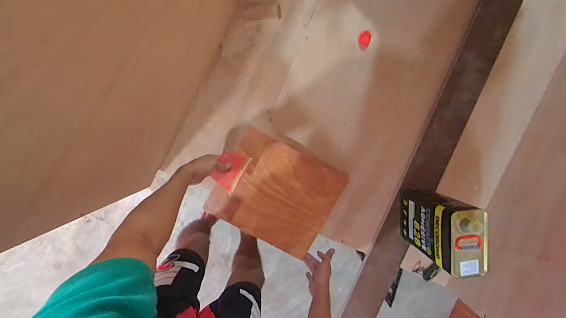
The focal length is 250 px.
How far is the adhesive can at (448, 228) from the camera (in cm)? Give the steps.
Edge pixels: (400, 232), (487, 232)
Actual span ≈ 24.5 cm
Span in the image = 487 - 400 = 87 px
Depth = focal length · actual span / span in the image = 250 · 24.5 / 87 = 70.4 cm
